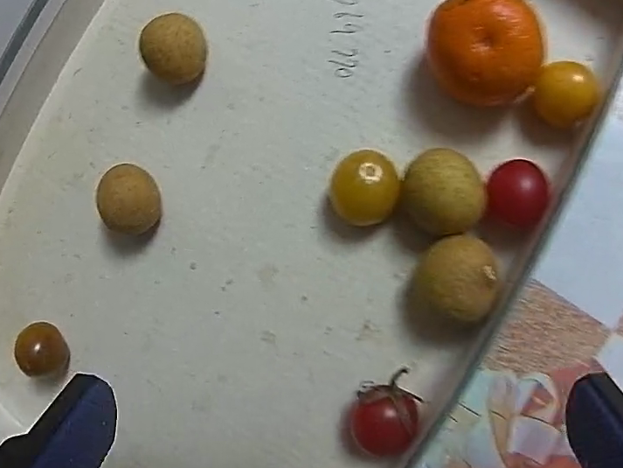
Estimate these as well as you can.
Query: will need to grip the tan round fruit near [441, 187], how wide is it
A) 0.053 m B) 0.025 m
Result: B
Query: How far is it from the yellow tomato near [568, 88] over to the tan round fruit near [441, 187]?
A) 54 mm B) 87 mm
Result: A
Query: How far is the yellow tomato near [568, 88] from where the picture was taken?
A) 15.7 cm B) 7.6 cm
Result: A
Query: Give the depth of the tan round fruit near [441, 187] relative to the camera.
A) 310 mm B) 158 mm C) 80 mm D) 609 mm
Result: B
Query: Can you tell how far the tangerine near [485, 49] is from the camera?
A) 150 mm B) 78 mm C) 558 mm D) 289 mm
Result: A
